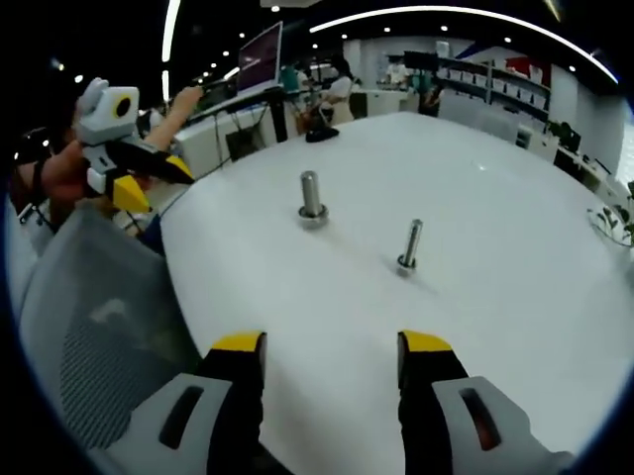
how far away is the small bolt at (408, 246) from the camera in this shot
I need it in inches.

About 6.5 in.

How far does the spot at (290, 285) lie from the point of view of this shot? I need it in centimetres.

About 19.7 cm.

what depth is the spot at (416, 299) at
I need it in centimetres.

About 16.9 cm.

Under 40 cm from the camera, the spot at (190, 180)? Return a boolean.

True

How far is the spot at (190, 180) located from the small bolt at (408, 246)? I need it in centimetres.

About 24.7 cm.

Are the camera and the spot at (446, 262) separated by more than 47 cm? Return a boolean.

False

